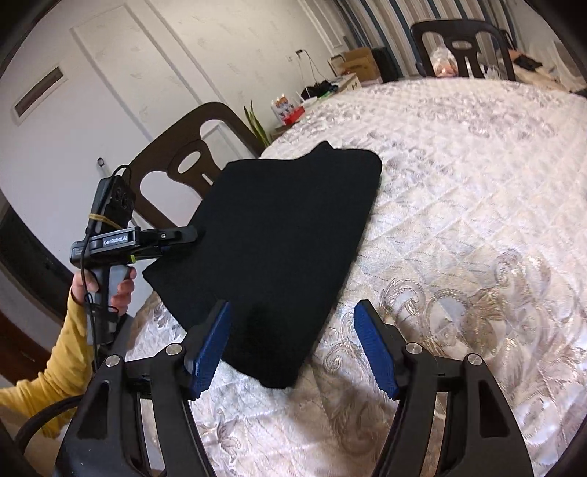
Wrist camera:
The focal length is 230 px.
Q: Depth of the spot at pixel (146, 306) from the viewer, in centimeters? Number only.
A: 27.6
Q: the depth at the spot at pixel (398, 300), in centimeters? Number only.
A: 13.0
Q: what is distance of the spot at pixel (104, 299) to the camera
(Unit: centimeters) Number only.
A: 17.9
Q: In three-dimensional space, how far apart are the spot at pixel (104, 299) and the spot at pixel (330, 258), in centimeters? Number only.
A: 23.6
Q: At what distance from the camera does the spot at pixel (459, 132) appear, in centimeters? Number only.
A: 18.0
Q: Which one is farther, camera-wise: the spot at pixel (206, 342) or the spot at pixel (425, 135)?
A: spot at pixel (425, 135)
